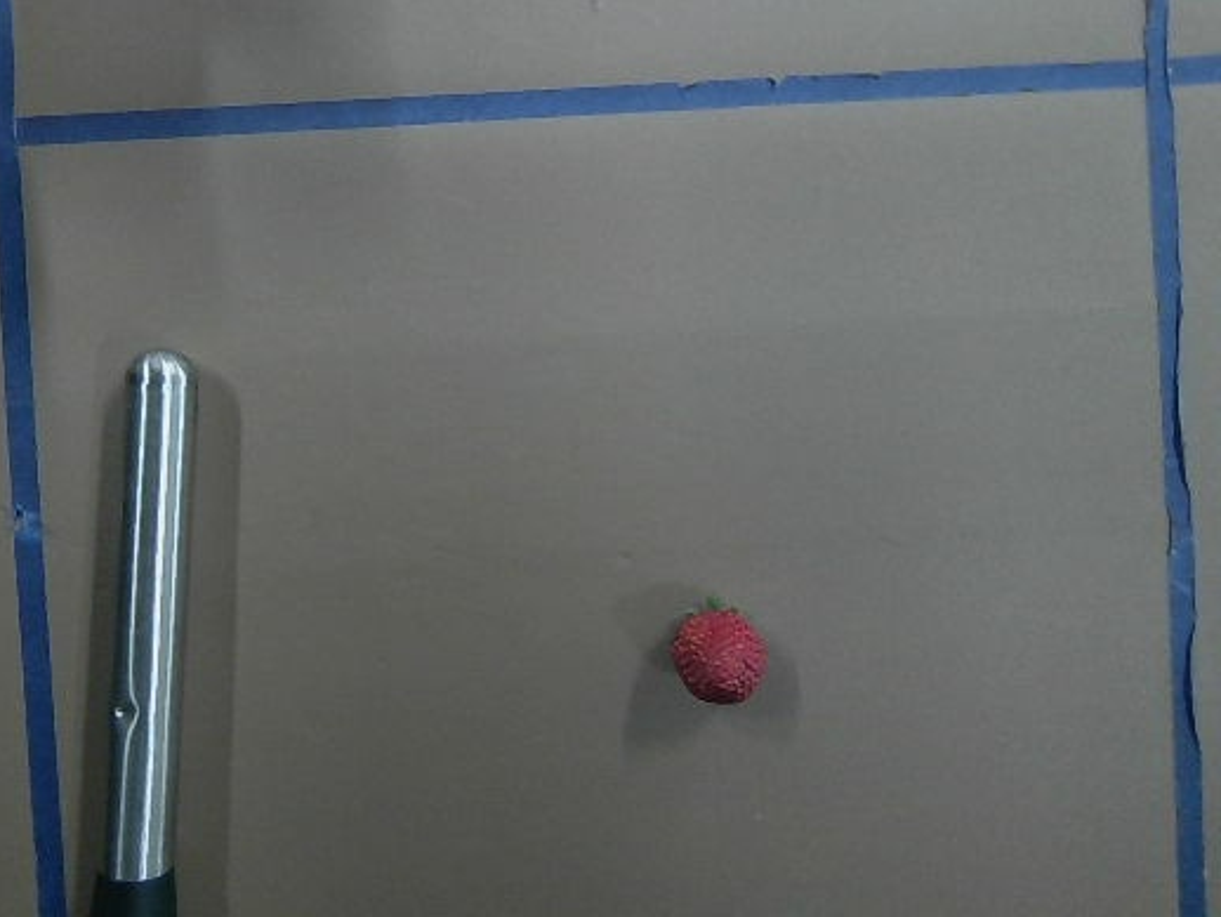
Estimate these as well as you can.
Let me know the depth of the berry. Answer in cm. Number only. 35.3
I need the width of the berry. Answer in cm. Number only. 3.0
Estimate the true distance between the metal rod at (161, 380) and the berry at (720, 656). Answer in cm. Number only. 20.2
